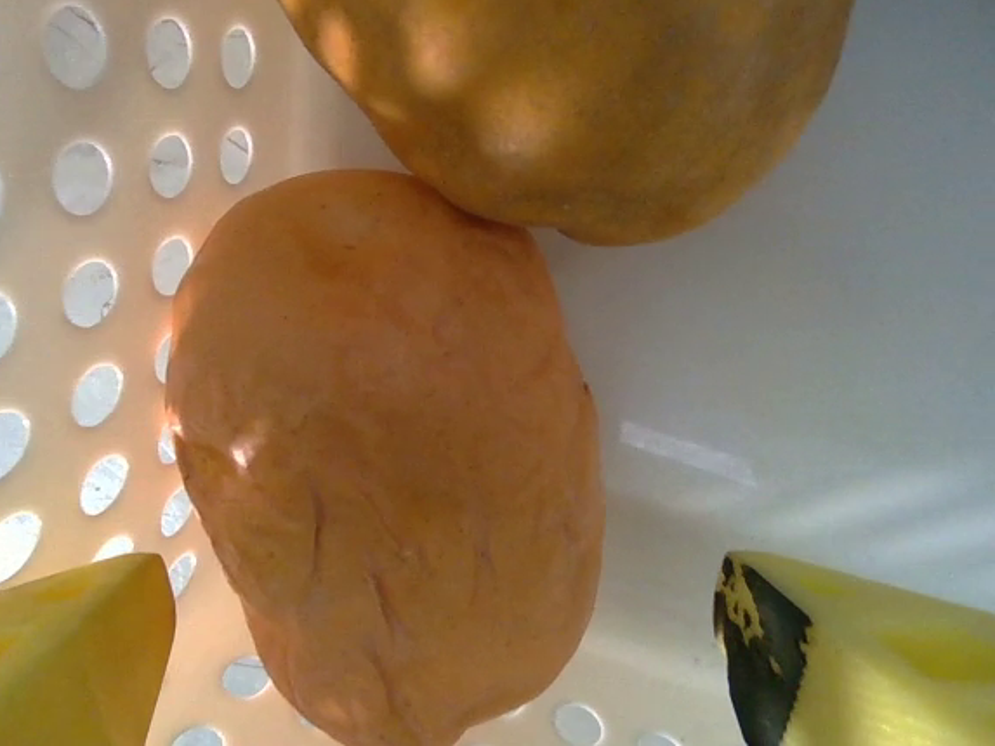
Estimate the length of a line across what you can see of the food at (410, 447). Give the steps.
Real size ≈ 5.5 cm
Edges: (202, 520), (586, 387)
Apparent size = √((586 - 202)² + (520 - 387)²) = 406 px
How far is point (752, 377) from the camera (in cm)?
11.4
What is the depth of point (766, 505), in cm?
12.0
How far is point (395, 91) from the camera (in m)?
0.073
